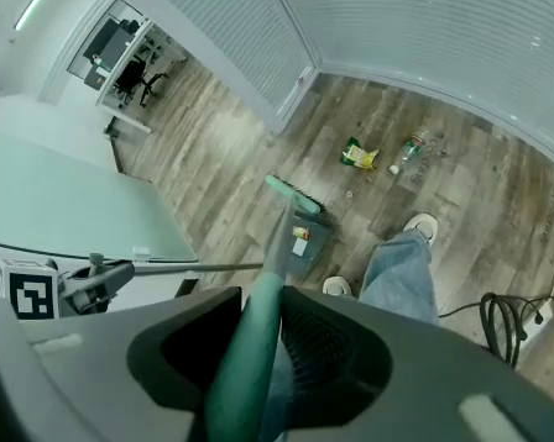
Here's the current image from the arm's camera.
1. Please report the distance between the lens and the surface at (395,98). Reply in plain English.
The surface at (395,98) lies at roughly 668 millimeters from the camera.
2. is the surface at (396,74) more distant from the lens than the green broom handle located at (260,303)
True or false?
true
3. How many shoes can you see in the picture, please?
There are two shoes in view.
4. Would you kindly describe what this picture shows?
A wide-angle view from a gripper shows a green broom and a dustpan being used on a wood-look floor, with a bottle and a wrapper lying nearby and a person standing in jeans and white shoes.
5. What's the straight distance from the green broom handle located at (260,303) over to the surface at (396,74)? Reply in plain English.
Going straight from the green broom handle located at (260,303) to the surface at (396,74) covers 1033 millimeters.
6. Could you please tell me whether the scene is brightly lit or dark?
The scene is brightly lit.
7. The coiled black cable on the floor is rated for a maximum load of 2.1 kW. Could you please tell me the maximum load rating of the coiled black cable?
2.1 kW
